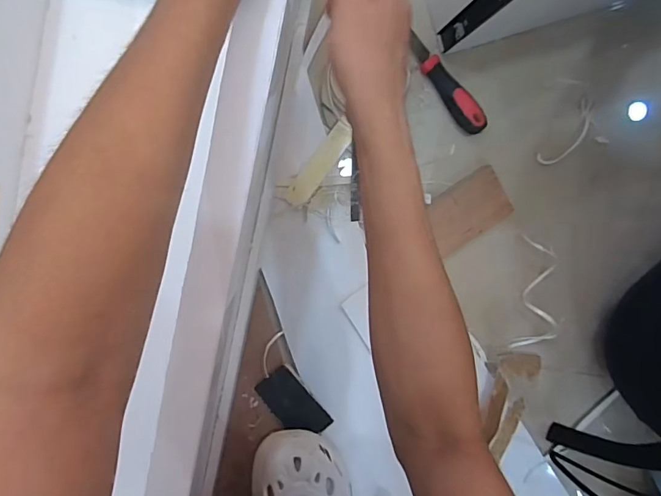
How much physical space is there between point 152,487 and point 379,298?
0.654ft

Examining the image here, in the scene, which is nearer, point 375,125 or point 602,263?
point 375,125

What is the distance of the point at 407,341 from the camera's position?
1.069ft

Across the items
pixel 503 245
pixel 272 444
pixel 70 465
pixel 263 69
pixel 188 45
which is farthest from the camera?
pixel 503 245

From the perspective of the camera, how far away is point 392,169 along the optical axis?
0.983ft

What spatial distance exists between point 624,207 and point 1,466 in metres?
0.705

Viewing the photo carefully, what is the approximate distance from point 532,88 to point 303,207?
321 millimetres

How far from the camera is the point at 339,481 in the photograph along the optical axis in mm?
549

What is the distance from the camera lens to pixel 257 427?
1.863 ft

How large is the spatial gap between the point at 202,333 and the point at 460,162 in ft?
1.367

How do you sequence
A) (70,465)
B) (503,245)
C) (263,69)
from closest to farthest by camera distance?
(70,465) < (263,69) < (503,245)

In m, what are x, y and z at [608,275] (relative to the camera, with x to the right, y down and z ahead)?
(0.372, 0.036, 0.635)

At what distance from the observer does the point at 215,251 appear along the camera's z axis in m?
0.295

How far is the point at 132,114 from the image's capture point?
0.194m

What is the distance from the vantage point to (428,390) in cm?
32.3

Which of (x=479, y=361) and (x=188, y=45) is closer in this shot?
(x=188, y=45)

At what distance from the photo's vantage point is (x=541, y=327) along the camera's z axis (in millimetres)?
617

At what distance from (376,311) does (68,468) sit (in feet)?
0.756

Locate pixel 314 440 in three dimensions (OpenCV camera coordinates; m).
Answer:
(-0.020, 0.227, 0.545)

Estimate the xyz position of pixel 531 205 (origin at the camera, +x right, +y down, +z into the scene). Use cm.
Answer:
(26.2, -5.6, 61.4)

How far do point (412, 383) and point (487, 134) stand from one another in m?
0.380

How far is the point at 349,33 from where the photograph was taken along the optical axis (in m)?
0.284

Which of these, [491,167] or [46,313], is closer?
[46,313]
